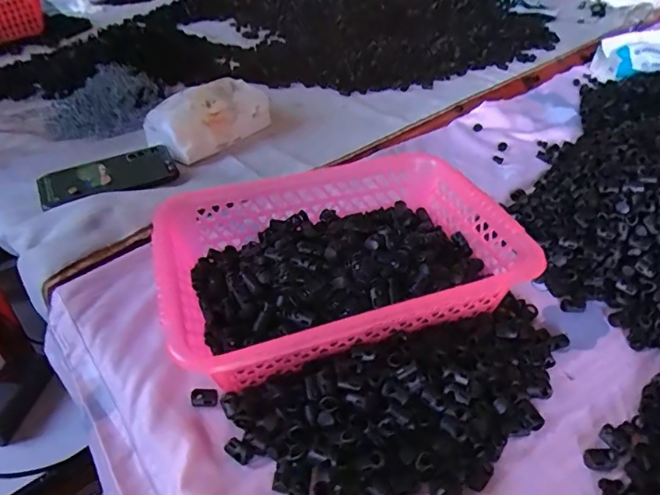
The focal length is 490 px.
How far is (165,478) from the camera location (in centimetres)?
34.2

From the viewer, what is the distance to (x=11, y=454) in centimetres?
68.4

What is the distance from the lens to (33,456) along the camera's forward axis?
679 mm

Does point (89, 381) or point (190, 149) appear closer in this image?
point (89, 381)

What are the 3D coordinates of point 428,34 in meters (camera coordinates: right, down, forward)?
(0.189, -0.409, 0.937)

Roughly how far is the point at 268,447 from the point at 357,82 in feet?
2.210

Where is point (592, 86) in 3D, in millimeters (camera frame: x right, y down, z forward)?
(469, -288, 871)

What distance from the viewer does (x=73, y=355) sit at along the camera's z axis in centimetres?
42.6

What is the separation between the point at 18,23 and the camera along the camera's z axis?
0.965 meters

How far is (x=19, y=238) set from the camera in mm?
527

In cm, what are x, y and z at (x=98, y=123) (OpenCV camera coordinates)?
(-33.8, -18.1, 71.3)

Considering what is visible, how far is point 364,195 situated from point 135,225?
0.820 feet

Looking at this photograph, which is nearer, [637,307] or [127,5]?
[637,307]

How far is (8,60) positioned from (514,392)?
103.3 cm

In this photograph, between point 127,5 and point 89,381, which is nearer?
point 89,381

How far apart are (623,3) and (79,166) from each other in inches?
57.88

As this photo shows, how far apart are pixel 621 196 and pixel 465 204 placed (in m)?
0.167

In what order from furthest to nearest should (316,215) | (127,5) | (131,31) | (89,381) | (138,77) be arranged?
(127,5)
(131,31)
(138,77)
(316,215)
(89,381)

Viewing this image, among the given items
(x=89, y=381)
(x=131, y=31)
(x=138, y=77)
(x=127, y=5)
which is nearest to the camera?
(x=89, y=381)

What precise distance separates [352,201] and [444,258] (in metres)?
0.131

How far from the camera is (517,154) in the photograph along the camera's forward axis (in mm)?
689

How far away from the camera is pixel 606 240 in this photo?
48.4cm

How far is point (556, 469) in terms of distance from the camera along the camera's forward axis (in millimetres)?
337
